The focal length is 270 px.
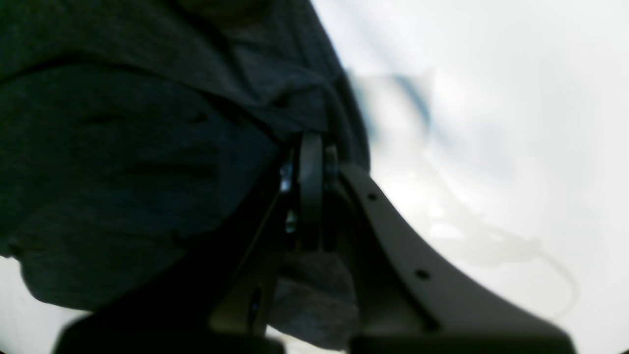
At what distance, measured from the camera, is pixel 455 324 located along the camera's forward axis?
0.04 m

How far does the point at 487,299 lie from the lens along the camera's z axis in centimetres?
5.2

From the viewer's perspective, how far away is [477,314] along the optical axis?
0.05 metres

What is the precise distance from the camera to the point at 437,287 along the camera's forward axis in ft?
0.17

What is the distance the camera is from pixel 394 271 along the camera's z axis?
0.188 ft

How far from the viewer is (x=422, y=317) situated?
0.05 metres
